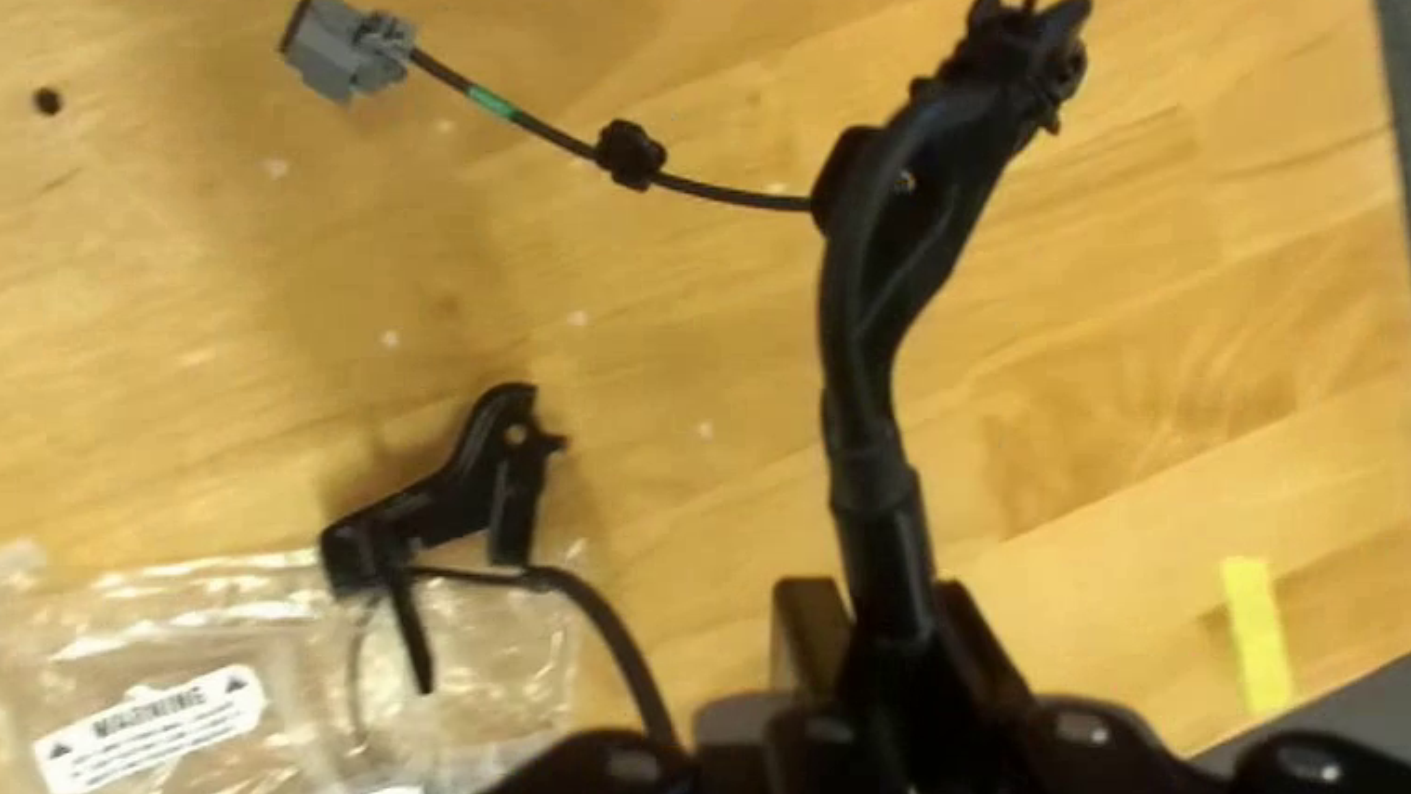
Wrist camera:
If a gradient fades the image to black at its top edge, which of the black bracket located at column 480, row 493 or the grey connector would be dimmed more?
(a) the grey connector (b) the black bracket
(a) the grey connector
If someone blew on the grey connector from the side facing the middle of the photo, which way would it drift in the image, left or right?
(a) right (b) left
(b) left
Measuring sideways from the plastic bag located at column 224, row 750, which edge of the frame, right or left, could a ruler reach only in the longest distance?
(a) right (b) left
(a) right
